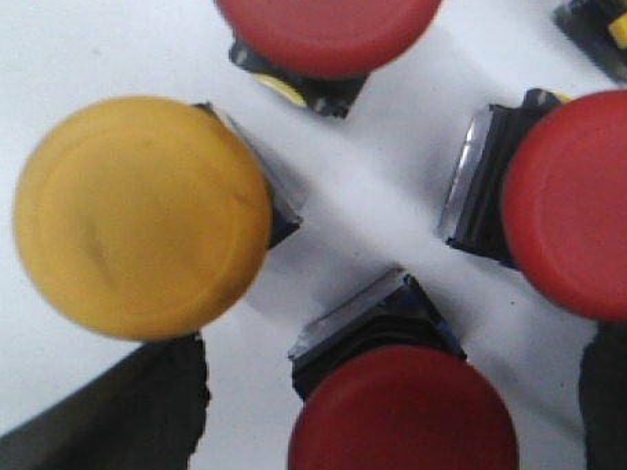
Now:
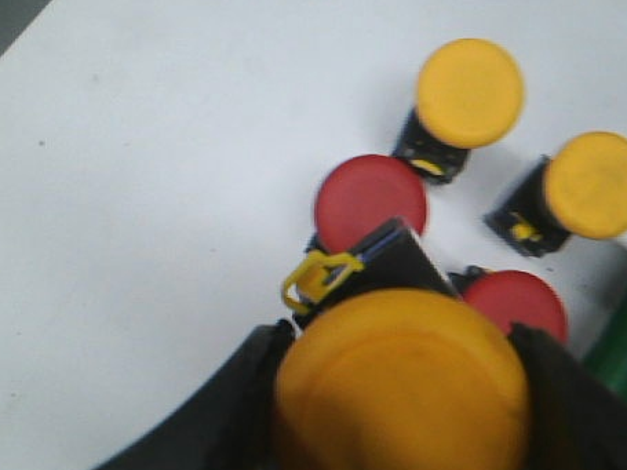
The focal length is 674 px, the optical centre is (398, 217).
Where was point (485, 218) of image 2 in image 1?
[556, 14]
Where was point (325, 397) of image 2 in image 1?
moved
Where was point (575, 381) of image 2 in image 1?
on the gripper
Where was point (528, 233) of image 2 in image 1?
out of view
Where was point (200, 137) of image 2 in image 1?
out of view
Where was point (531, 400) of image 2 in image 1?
on the gripper
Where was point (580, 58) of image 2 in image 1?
out of view
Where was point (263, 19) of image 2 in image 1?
out of view
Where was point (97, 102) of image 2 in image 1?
out of view
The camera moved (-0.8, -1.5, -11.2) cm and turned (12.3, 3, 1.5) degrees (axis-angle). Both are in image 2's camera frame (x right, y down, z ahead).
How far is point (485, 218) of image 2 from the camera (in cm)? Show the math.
Match in image 1: (556, 14)
Lens distortion: small
With the camera's turn undone = (556, 14) rotated by (-12.3, -3, -1.5) degrees = (510, 162)
Shift in y = 162 - 218 = -56 px
Pixels from centre = 162 - 217 = -55 px
Depth = (focal length * move down - pixels from centre * move ahead) / shift = (674 * (-1.5) - (-55) * (-11.2)) / (-56) = (-1011 - 616) / (-56) = -1627 / (-56) = 29.1 cm
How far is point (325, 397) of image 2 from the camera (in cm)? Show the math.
Match in image 1: it moved, so can't triangulate
Depth: about 10.0 cm
